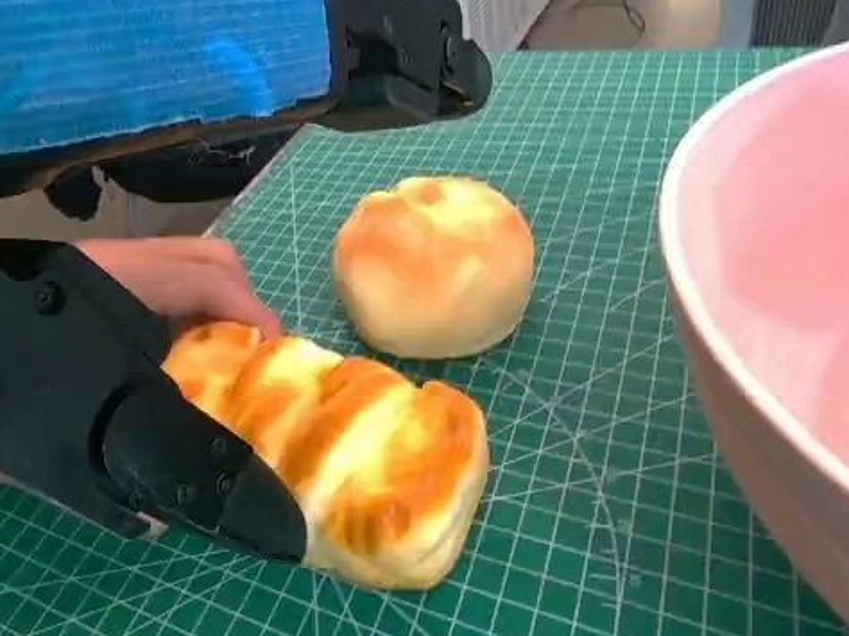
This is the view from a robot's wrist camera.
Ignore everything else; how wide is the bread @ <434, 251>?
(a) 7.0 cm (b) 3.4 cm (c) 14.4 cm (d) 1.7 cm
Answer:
(a)
